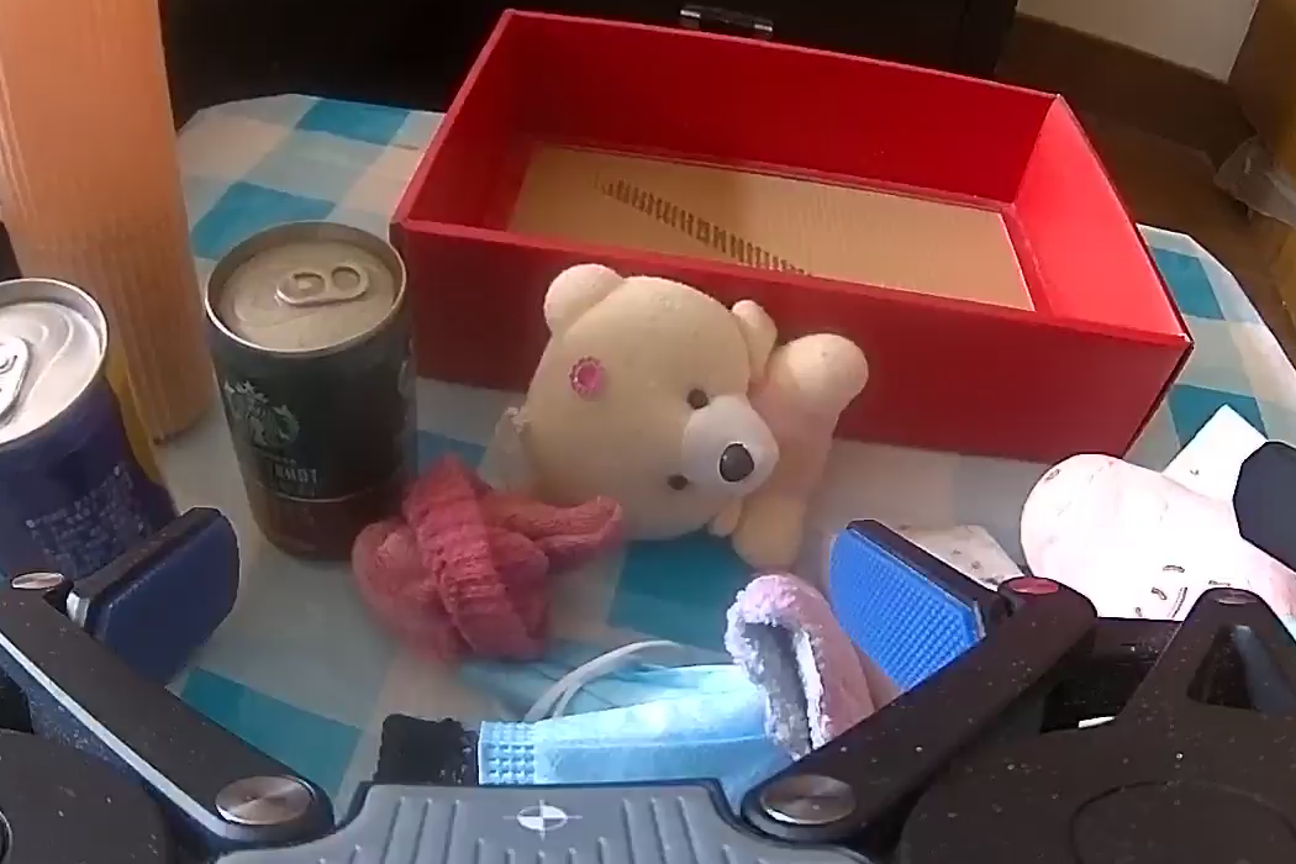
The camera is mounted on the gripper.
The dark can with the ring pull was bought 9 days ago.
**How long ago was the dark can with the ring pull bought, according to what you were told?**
9 days ago

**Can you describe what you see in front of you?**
A table with a teal and white checked cover holds an open red box, a cream teddy bear, drink cans, a blue face mask and some fuzzy pink and red items, with my open gripper in the foreground.

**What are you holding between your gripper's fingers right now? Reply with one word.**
Nothing

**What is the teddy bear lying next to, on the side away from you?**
It is lying right in front of the red box.

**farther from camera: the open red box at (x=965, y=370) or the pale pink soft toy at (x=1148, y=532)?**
The open red box.

